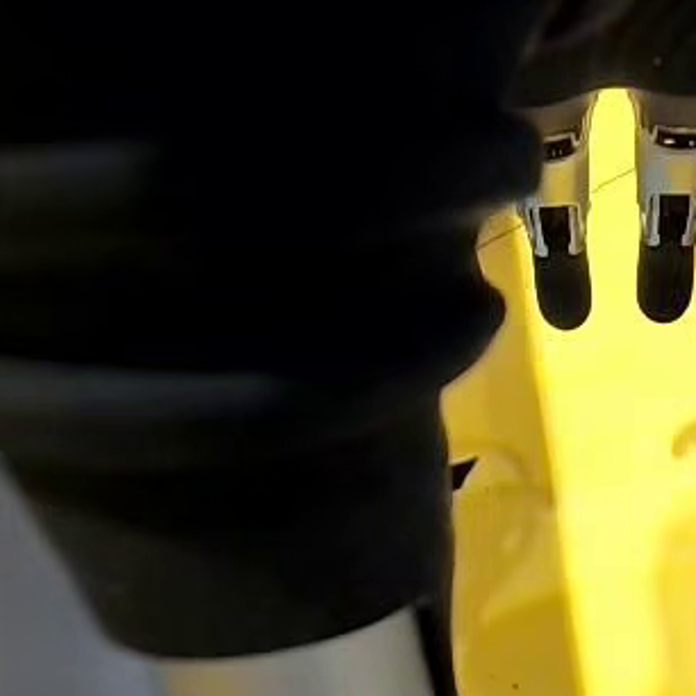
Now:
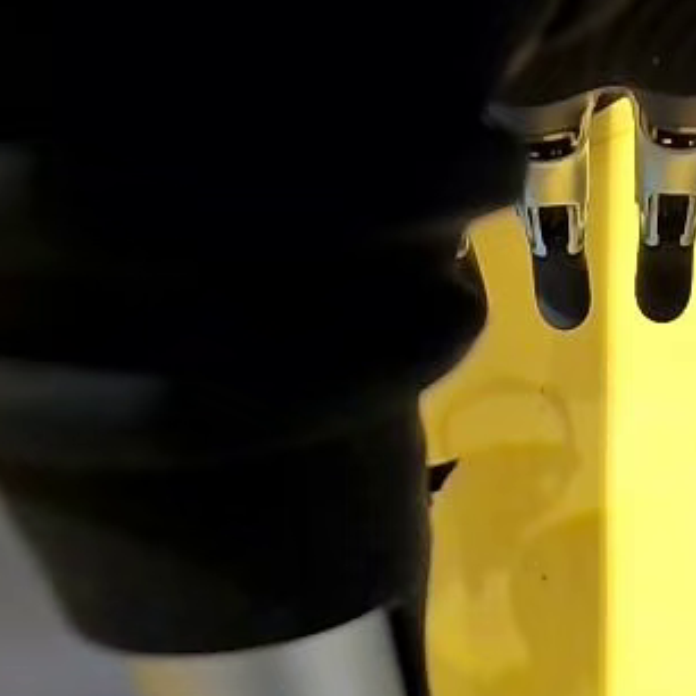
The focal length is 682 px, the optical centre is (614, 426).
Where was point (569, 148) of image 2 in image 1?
on the gripper
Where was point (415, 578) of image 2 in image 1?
on the gripper
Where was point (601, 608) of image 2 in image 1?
out of view
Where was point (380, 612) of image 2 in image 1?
on the gripper
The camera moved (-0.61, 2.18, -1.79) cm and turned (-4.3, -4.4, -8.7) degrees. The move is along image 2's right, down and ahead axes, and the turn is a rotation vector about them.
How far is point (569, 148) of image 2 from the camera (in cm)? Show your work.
In image 1: it moves with the camera, so can't triangulate
Estimated depth ≈ 11.9 cm
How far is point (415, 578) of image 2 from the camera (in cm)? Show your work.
In image 1: it moves with the camera, so can't triangulate
Estimated depth ≈ 6.7 cm
